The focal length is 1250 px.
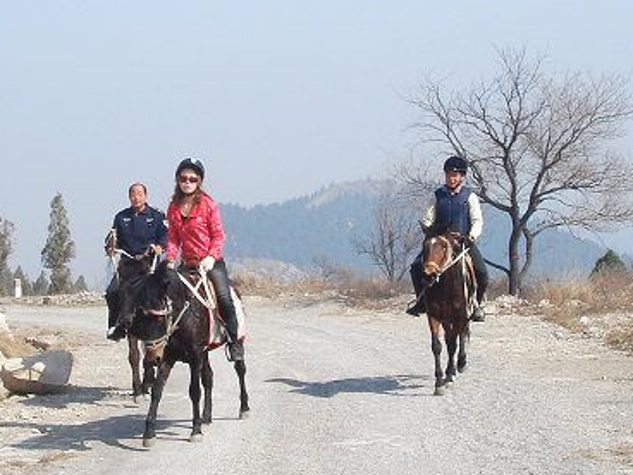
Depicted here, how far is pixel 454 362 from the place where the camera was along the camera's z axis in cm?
1726

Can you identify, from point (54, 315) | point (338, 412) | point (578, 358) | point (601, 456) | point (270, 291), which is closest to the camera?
point (601, 456)

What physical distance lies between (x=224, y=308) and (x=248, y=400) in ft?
6.54

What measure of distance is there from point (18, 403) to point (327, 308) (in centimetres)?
1529

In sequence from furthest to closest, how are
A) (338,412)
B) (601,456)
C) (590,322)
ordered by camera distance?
1. (590,322)
2. (338,412)
3. (601,456)

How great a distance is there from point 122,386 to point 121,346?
5.21 meters

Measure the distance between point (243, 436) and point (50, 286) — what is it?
128 feet

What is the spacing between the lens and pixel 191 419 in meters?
14.8

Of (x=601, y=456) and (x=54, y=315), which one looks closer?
(x=601, y=456)

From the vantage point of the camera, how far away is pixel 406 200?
126ft

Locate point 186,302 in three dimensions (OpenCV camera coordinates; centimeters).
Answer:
(-136, 67, 1313)

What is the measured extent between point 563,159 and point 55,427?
22516 mm

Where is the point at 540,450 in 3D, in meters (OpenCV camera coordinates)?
(2.25, 2.13, 12.93)

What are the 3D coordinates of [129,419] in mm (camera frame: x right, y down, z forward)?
(-2197, 2127, 14823)

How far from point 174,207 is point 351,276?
24341mm

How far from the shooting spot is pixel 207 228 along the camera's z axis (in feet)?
45.5

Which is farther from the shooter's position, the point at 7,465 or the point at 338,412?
the point at 338,412

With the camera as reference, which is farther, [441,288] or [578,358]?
[578,358]

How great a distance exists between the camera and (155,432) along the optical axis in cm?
1389

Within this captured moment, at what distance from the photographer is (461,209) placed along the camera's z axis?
1609cm

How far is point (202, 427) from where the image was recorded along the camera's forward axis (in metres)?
13.9

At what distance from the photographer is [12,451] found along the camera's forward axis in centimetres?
1332

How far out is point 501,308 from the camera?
28.3 meters
